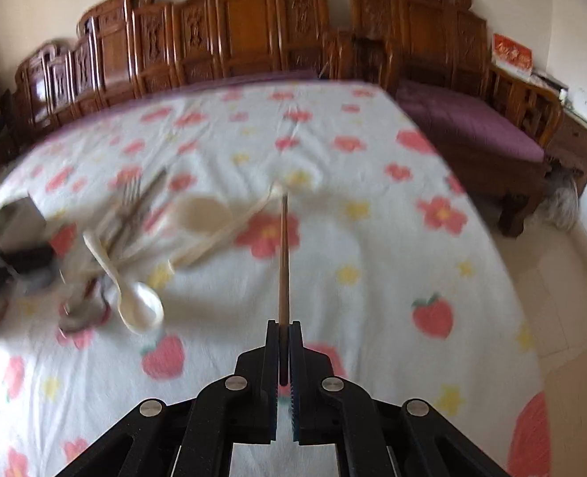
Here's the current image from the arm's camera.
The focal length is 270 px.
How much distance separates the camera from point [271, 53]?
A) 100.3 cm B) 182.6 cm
A)
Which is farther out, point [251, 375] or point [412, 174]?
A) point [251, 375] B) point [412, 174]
B)
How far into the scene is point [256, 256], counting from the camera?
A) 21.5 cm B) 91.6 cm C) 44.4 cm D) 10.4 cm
A)
